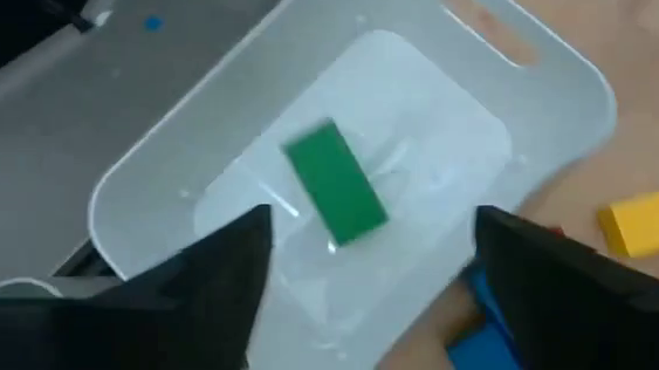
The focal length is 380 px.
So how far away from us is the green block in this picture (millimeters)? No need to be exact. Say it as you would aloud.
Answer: Two hundred nine millimetres.
